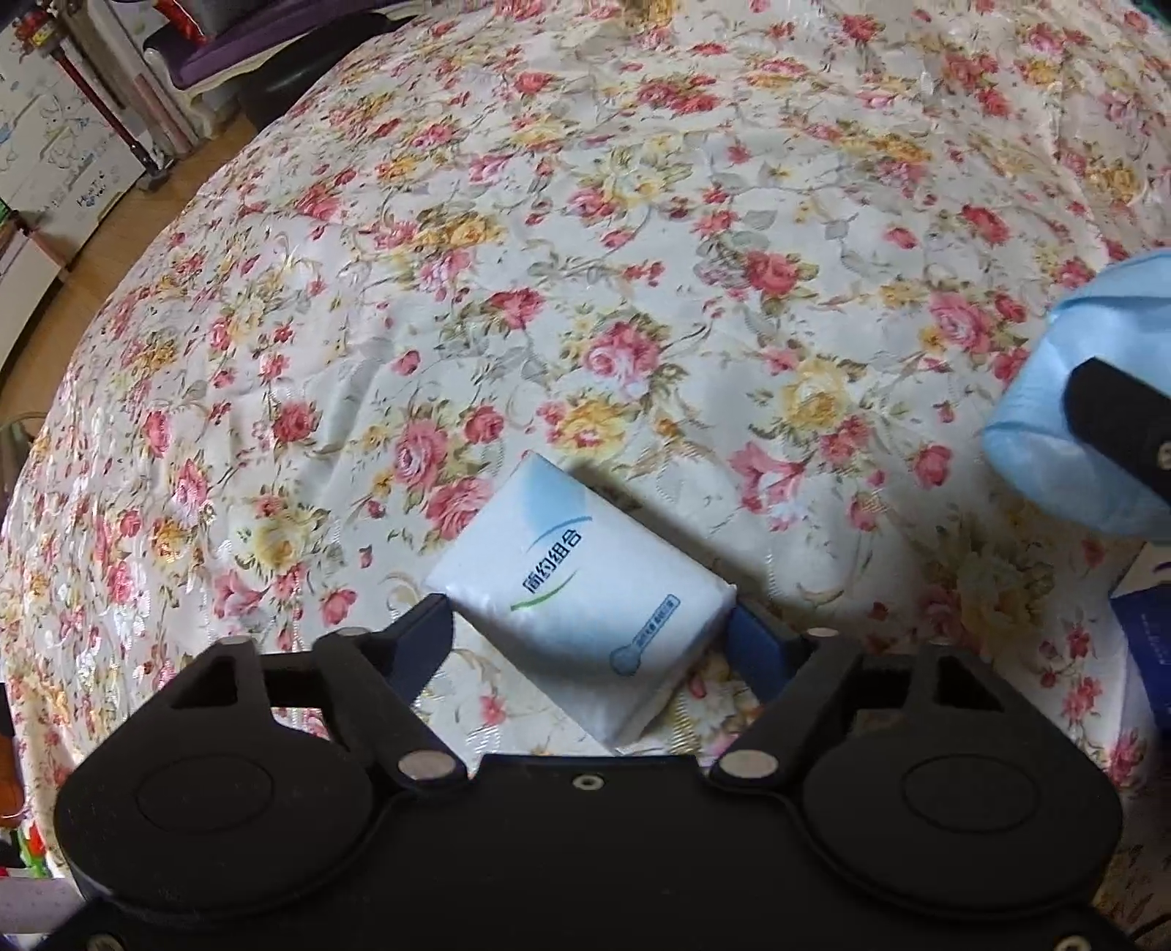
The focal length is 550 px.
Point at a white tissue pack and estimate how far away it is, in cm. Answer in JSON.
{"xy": [595, 609], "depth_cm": 12.9}
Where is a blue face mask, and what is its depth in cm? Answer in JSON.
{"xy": [1043, 470], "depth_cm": 9.5}
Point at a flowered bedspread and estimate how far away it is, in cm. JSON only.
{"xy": [746, 262], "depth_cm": 19.7}
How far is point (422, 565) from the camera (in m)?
0.181
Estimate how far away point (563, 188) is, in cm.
23.8
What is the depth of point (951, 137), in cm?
20.6
